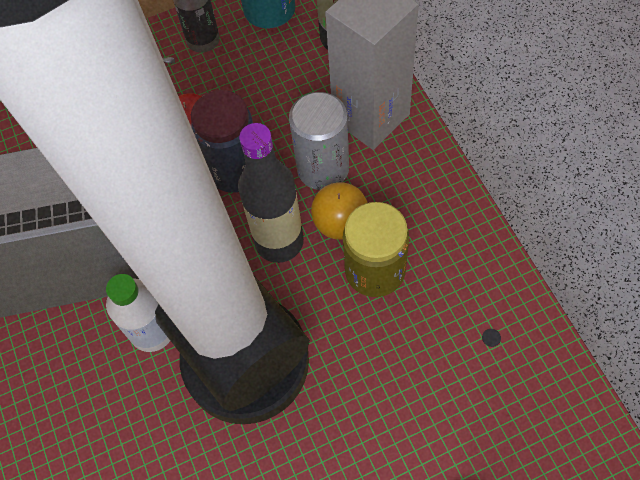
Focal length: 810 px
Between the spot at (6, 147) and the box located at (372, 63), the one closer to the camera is the box located at (372, 63).
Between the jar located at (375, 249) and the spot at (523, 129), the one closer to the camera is the jar located at (375, 249).
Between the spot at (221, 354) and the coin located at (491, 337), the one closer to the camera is the spot at (221, 354).
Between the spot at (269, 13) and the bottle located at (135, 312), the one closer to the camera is the bottle located at (135, 312).
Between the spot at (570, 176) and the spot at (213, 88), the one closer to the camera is the spot at (213, 88).
